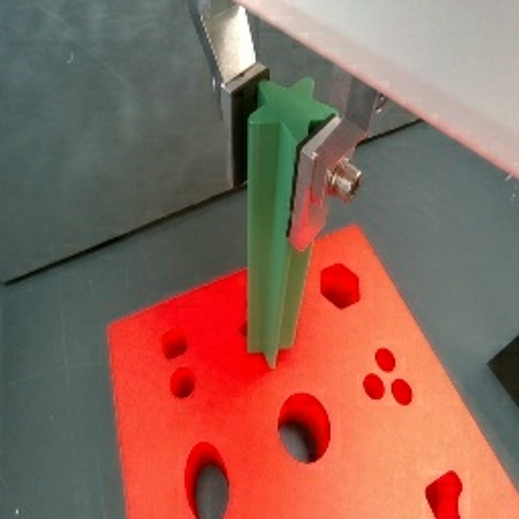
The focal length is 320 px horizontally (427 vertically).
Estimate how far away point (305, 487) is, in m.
0.20
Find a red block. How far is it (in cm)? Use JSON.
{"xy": [384, 420], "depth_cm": 21.8}
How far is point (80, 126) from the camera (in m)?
0.32
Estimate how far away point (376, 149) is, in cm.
43.8
